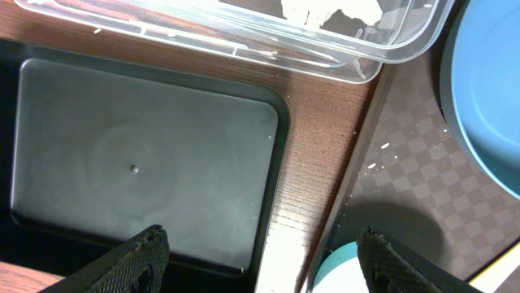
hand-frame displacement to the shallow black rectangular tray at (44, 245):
0.211 metres left, then 0.125 metres down, then 0.114 metres forward
